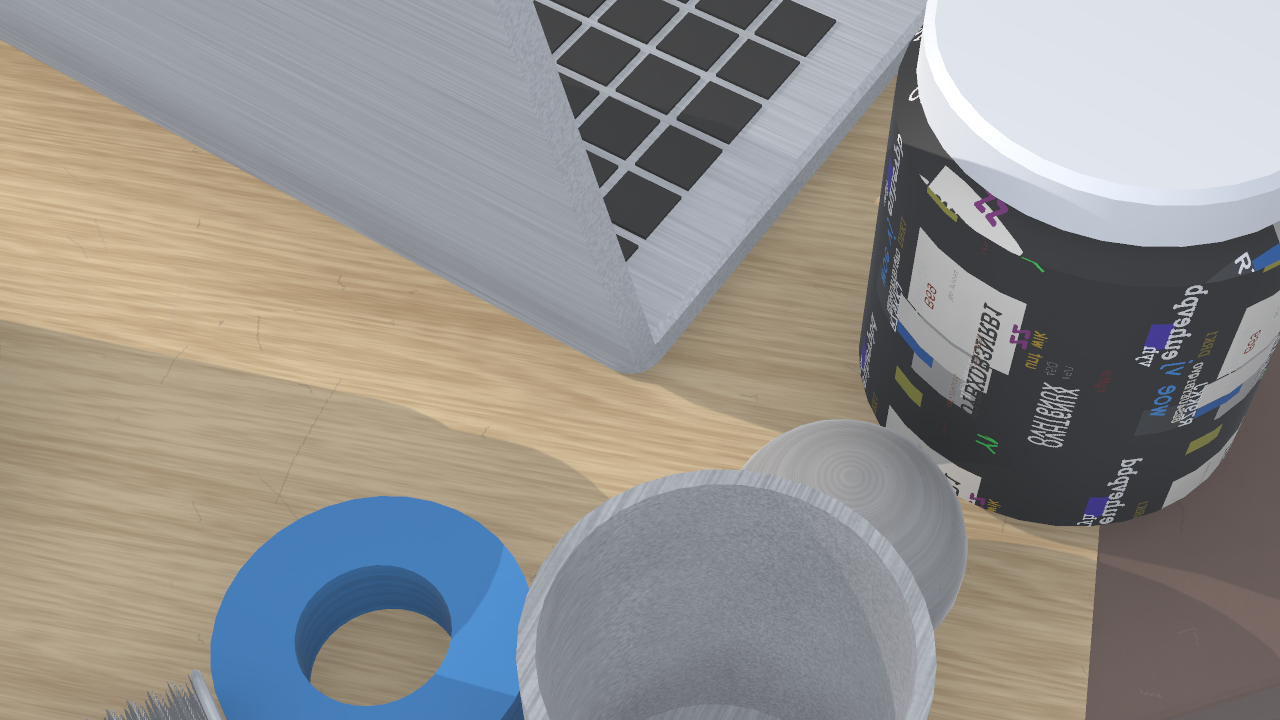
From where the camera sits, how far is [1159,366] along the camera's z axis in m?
0.335

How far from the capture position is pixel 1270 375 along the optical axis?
1.355 feet

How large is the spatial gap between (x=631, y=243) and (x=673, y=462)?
0.057 meters

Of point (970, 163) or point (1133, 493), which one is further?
point (1133, 493)

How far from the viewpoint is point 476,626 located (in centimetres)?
35.5

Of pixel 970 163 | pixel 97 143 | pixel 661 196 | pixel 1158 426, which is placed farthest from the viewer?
pixel 97 143

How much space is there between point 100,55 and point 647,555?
22.2cm

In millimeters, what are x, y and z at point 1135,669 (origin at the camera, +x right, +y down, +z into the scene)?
(105, 65, 368)

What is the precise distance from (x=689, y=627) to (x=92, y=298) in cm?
18.9

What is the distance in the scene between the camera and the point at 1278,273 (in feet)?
1.058

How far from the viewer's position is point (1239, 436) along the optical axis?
1.322 ft

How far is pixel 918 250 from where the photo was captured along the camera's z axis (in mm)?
345

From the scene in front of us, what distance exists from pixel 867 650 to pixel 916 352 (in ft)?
0.263

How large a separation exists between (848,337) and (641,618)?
0.402 feet

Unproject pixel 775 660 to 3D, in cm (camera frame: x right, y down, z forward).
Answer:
(2.6, 5.8, 33.9)

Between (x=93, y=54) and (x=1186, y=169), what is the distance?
0.905 ft

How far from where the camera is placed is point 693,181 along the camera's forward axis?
0.435 meters

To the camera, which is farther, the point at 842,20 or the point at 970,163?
the point at 842,20

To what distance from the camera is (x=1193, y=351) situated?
1.092 feet

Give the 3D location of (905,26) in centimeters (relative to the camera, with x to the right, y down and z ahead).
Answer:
(7.1, -9.0, 46.9)

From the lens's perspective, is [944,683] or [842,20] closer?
[944,683]

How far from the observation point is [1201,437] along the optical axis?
1.196ft

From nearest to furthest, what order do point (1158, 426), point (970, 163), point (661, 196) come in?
point (970, 163)
point (1158, 426)
point (661, 196)
